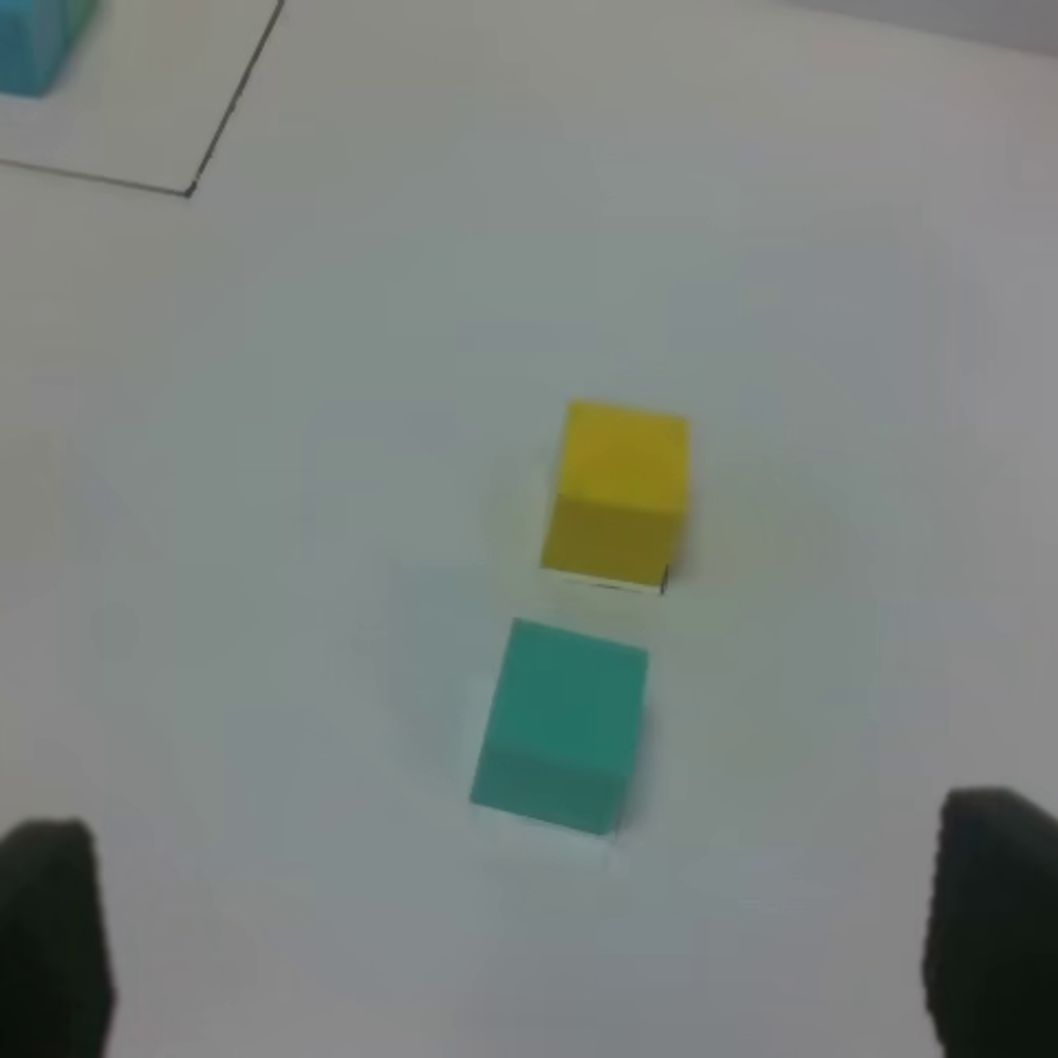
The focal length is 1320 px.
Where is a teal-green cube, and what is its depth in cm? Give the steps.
Pixel: (567, 710)
Opposite edges: (542, 820), (587, 639)
Apparent span = sqrt((587 - 542)^2 + (820 - 639)^2) = 187 px
Actual span ≈ 5.3 cm
Depth = focal length * actual span / apparent span = 1320 * 5.3 / 187 = 37.4 cm
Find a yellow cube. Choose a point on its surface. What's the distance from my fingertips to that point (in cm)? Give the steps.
Where the fingertips would meet: pixel (503, 878), depth ≈ 12.0 cm
Yellow cube: pixel (624, 461), depth ≈ 41.5 cm
Ahead = object depth - fingertip depth = 41.5 - 12.0 = 29.5 cm
Right of the fingertips ≈ 5.0 cm
Down from the fingertips ≈ -5.4 cm
Straight-line distance = sqrt(ahead^2 + right^2 + down^2) = sqrt(29.5^2 + 5.0^2 + (-5.4)^2) = 30.4 cm
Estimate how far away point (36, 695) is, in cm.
38.9
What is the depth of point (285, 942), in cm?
34.9
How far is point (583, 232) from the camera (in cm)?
54.9
